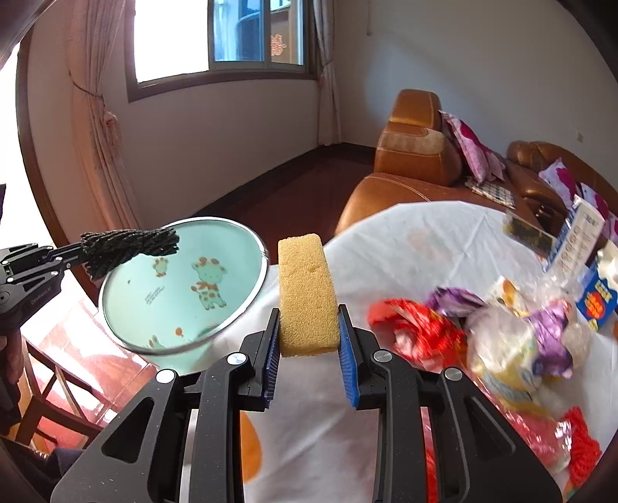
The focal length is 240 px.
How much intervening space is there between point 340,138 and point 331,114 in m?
0.329

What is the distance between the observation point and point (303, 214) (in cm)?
155.7

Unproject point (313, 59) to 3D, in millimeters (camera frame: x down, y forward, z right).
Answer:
(-1921, 1790, 76)

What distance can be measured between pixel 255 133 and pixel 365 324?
5.667 ft

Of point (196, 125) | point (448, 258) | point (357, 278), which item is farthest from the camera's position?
point (196, 125)

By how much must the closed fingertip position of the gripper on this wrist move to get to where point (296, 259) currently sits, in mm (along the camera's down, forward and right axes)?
(-33, 14, -7)

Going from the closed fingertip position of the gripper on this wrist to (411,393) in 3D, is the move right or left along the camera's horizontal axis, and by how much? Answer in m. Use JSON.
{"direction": "right", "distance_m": 0.031}

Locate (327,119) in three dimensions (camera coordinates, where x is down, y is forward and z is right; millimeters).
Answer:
(-1399, 2211, 230)

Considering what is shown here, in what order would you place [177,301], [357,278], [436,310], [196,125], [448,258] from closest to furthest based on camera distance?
[436,310]
[357,278]
[448,258]
[177,301]
[196,125]

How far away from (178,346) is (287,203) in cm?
156.2

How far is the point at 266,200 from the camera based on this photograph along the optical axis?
1.715 meters

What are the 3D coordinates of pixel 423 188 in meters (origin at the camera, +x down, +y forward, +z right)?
(-0.286, 0.926, 0.517)

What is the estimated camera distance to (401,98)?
118.3 centimetres

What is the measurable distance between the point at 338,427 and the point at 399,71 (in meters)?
2.757

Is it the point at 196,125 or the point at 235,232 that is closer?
the point at 235,232

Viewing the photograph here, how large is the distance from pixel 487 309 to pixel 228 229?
1.054ft

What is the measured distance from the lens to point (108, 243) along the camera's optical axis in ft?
0.596

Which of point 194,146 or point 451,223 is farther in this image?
point 194,146

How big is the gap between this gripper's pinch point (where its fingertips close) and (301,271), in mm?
27

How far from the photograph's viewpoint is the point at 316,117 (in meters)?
2.194

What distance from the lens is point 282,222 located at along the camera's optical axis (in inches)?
58.74

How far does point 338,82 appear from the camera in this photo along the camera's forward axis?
6.915 feet

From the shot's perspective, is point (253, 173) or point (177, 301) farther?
point (253, 173)

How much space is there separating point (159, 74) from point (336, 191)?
1503 mm

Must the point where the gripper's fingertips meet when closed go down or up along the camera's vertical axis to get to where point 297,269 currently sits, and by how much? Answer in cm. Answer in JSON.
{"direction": "up", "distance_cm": 2.7}

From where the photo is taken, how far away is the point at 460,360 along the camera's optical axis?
0.415 feet

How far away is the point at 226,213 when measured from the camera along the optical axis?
61.06 inches
